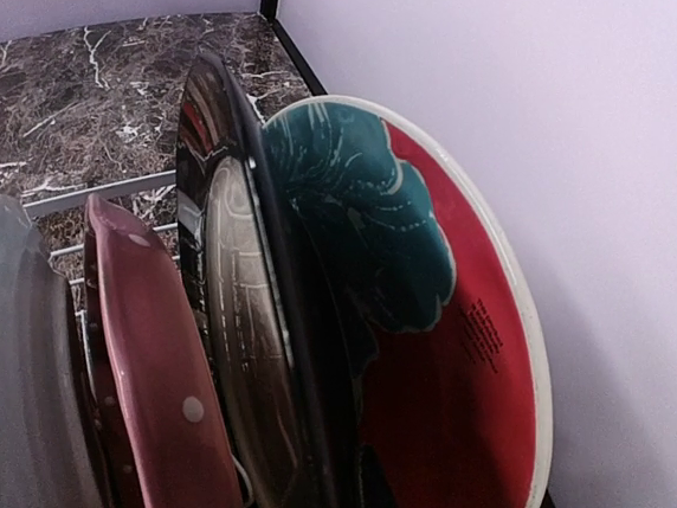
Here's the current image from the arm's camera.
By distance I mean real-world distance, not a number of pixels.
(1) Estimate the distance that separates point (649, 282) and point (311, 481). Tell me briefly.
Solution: The Euclidean distance from point (649, 282) to point (311, 481) measures 21.9 cm.
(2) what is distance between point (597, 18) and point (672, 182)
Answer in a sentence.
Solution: Measured in 3D, the distance from point (597, 18) to point (672, 182) is 10.8 cm.
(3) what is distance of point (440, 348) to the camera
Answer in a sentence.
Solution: The estimated depth of point (440, 348) from the camera is 12.0 cm.
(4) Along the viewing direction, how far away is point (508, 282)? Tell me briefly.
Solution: The distance between the lens and point (508, 282) is 8.5 cm.
